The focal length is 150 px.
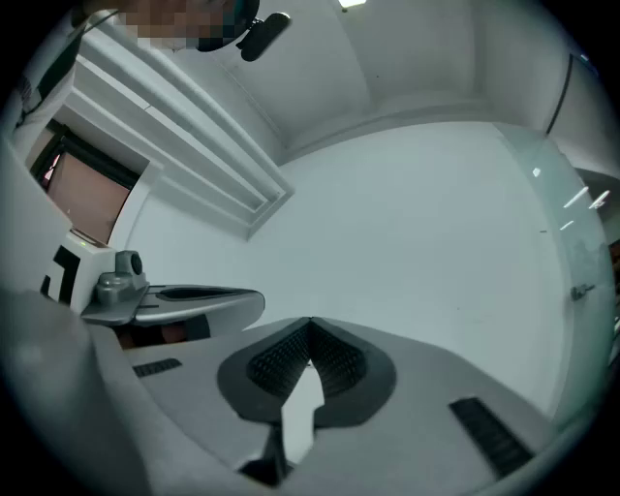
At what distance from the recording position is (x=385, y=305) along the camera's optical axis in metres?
0.592

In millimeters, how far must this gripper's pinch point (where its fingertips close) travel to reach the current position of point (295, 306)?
745

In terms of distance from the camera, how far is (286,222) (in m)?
1.005

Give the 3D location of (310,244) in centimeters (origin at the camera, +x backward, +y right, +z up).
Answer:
(-86.0, -0.3, 1.0)

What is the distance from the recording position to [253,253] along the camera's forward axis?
42.17 inches

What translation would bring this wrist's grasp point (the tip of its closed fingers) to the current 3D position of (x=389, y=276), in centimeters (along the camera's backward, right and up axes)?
(-50.5, 36.6, -8.5)

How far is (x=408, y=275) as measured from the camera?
0.570 meters

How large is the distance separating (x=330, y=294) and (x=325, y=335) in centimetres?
66.9

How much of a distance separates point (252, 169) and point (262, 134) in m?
0.711

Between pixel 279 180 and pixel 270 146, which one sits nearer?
pixel 279 180

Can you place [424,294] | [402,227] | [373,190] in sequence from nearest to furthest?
[424,294] → [402,227] → [373,190]

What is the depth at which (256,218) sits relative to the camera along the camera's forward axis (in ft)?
3.853

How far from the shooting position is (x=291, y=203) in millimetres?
1036

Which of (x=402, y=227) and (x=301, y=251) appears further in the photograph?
(x=301, y=251)

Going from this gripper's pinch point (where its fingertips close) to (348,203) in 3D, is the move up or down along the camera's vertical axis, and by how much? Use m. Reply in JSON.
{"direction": "up", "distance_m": 0.299}

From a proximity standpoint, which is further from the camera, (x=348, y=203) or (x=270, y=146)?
(x=270, y=146)

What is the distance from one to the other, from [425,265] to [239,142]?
45.15 inches

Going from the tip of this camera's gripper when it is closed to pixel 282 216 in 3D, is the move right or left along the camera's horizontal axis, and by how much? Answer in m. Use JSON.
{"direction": "left", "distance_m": 0.201}

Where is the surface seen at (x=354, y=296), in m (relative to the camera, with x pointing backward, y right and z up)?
(-0.668, 0.208, -0.244)

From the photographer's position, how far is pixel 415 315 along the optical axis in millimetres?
512

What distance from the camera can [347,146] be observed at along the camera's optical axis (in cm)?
94.6

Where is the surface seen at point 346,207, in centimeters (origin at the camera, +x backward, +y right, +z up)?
(-81.5, 20.4, 22.3)

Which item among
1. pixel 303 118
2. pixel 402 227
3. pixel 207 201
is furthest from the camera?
pixel 303 118

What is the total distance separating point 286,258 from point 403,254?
25.95 inches

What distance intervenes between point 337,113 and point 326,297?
1.759 metres

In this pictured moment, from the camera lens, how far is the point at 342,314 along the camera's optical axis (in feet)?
2.192

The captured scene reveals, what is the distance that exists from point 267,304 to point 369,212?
0.820 m
